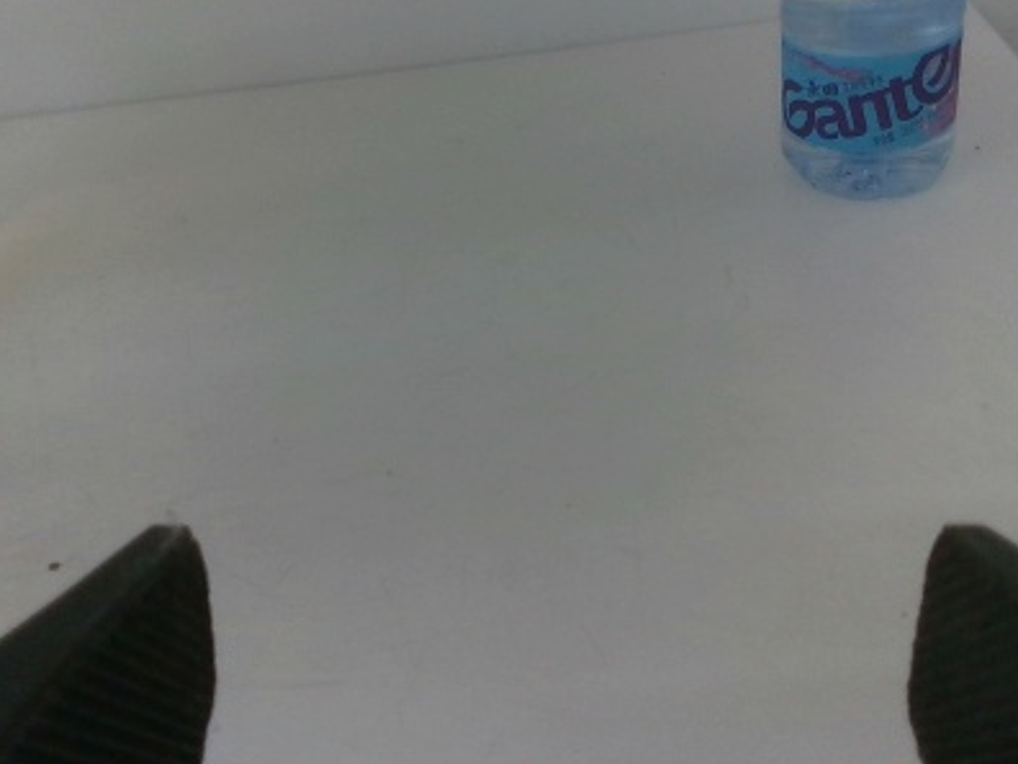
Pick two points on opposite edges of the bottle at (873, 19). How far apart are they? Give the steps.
Physical size ≈ 6.3 cm
Edge pixels: (782, 19), (962, 19)
Size in pixels = 962 − 782 = 180 px
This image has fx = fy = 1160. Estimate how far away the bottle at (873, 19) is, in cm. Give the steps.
Distance from the camera = focal length × physical size / size in pixels = 1160 × 6.3 / 180 = 40.6 cm
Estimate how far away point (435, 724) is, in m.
0.280
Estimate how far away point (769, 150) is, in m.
0.495
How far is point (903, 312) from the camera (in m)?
0.390
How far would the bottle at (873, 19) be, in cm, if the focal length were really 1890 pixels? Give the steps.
Distance from the camera = focal length × physical size / size in pixels = 1890 × 6.3 / 180 = 66.2 cm
